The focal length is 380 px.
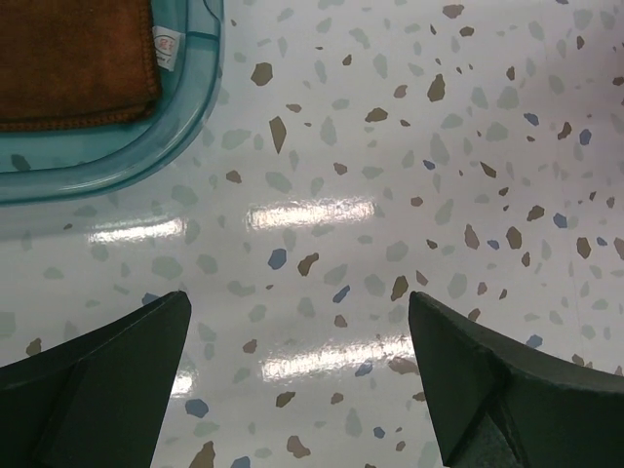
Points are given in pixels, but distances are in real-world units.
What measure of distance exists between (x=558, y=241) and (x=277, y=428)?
0.28 metres

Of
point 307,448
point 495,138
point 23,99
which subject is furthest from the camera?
point 495,138

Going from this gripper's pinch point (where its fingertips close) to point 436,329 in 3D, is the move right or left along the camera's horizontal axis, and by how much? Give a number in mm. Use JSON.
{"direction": "right", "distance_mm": 44}

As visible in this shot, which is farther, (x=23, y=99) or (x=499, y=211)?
(x=499, y=211)

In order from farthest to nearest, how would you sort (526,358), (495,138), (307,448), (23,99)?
(495,138) → (307,448) → (23,99) → (526,358)

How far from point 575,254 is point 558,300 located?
44 millimetres

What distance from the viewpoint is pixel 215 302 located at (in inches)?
10.26

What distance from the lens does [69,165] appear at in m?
0.24

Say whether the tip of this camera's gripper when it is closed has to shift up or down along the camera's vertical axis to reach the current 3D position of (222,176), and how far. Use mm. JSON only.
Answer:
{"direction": "up", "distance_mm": 67}

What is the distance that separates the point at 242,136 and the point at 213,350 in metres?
0.15

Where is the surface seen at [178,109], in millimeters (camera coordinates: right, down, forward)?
(-68, -62, 185)

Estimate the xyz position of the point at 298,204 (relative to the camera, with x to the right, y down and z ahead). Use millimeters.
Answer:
(-14, -24, 277)

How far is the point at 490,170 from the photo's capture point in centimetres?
31.3

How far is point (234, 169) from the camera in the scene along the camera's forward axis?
268 millimetres

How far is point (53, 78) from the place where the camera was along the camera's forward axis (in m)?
0.23

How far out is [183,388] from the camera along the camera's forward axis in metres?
0.25

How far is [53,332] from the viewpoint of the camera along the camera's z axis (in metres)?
0.24

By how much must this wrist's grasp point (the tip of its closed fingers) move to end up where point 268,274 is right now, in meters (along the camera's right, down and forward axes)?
(-0.027, 0.002, 0.121)

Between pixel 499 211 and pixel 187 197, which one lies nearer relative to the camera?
pixel 187 197

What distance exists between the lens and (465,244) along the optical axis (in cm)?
30.5

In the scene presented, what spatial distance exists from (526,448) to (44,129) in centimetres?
28.8

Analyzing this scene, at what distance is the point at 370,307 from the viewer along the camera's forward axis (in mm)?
284

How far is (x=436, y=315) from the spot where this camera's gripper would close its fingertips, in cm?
5.5

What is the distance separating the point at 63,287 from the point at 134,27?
6.78 inches

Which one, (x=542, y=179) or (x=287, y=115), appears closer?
(x=287, y=115)

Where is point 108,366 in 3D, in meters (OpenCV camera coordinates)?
(-0.050, 0.031, 0.090)

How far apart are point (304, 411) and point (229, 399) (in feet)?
0.18
